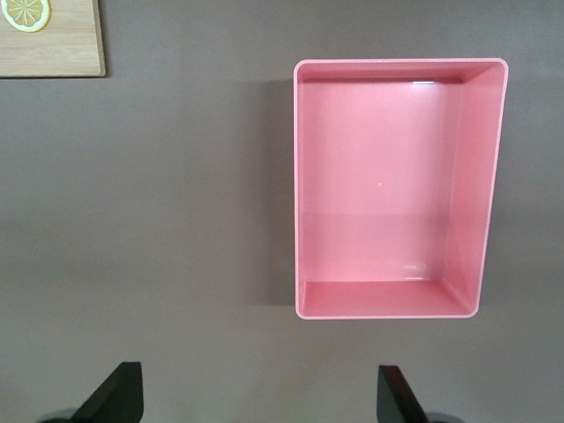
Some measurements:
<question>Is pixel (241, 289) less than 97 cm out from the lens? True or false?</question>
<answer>true</answer>
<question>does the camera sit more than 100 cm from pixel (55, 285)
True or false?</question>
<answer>false</answer>
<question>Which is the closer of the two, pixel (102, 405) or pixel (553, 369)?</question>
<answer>pixel (102, 405)</answer>
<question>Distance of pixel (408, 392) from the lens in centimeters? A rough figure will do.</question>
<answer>12 cm</answer>
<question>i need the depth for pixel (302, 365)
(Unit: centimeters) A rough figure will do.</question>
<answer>65 cm</answer>
